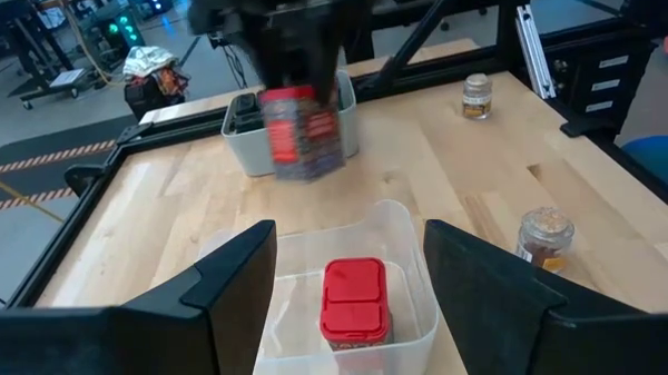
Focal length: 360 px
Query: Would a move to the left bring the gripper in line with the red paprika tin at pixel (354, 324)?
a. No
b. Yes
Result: a. No
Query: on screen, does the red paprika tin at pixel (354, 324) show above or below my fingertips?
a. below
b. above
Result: a. below
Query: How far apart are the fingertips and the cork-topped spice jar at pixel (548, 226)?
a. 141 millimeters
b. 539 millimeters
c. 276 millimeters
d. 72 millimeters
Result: c. 276 millimeters
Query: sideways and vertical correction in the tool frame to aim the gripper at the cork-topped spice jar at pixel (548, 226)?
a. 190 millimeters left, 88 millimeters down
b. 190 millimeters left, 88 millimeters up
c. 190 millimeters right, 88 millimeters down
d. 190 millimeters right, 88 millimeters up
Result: c. 190 millimeters right, 88 millimeters down
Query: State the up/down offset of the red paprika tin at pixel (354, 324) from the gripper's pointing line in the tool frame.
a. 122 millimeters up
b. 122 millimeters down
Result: b. 122 millimeters down
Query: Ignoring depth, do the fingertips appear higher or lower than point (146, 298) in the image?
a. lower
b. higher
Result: b. higher
